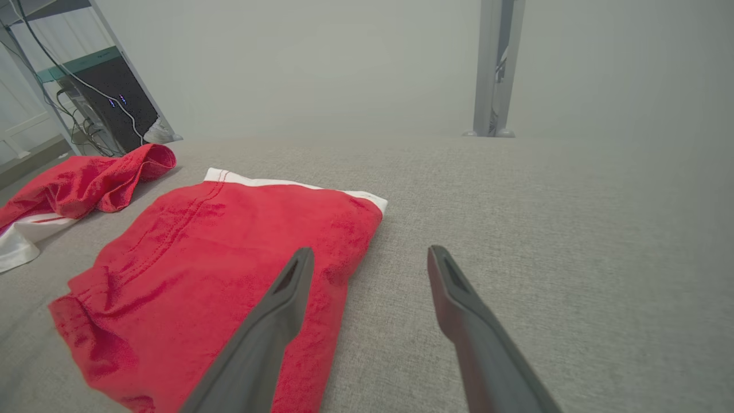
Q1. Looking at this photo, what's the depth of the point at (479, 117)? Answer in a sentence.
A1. The camera's distance to the point at (479, 117) comes out to 60.8 cm.

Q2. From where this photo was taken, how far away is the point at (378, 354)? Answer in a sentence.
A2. From the lens, the point at (378, 354) is about 16.1 cm away.

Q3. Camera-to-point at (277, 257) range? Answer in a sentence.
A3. Seen from the camera, the point at (277, 257) lies at a depth of 16.8 cm.

